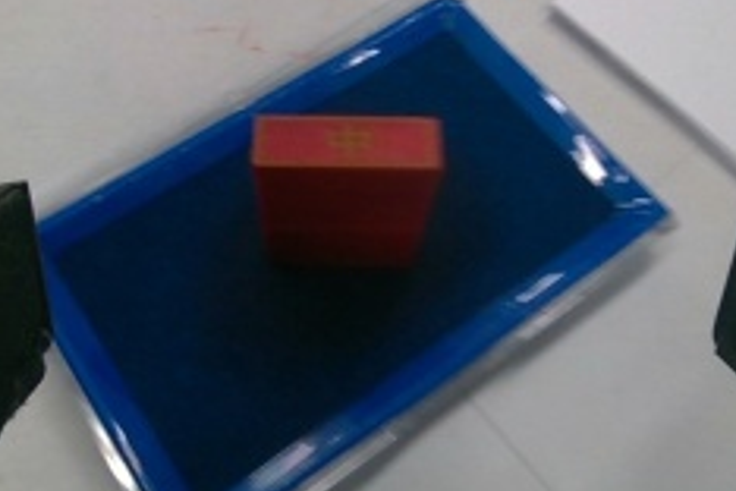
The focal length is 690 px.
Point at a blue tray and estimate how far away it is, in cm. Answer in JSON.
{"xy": [250, 363], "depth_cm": 14.6}
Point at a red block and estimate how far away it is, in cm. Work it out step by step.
Pixel: (347, 168)
Opposite edges: (259, 191), (435, 191)
Apparent size = 435 - 259 = 176 px
True size ≈ 3.3 cm
Distance from the camera = focal length * true size / apparent size = 690 * 3.3 / 176 = 12.9 cm
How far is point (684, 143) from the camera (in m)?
0.186
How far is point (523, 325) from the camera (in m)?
0.149
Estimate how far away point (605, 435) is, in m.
0.155
